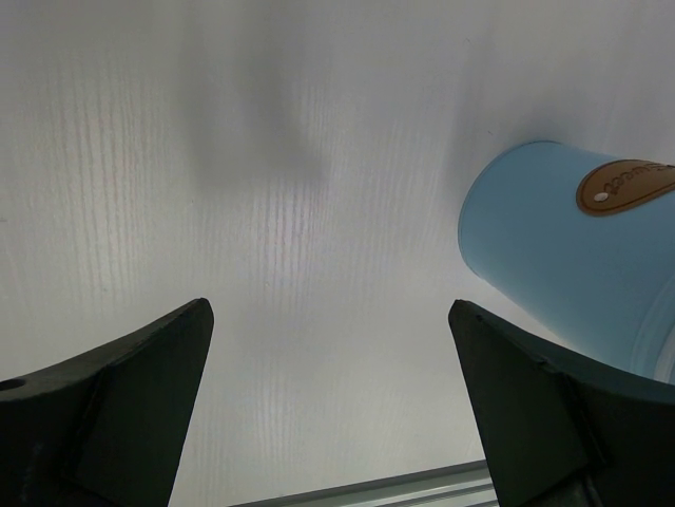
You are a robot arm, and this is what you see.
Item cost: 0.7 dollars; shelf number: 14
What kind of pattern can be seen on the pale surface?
It has faint, fine lines running along it, like wood grain.
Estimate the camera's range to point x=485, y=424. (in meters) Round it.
Approximately 0.12 m
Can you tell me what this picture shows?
It shows a pale surface with a light blue, cup-like object bearing a brown tag lying on the right, and two dark gripper fingers reaching in from the lower corners.
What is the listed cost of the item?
0.7 dollars
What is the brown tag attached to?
The brown tag is on the side of the light blue rounded object.
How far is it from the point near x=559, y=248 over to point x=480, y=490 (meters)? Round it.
Approximately 0.33 m
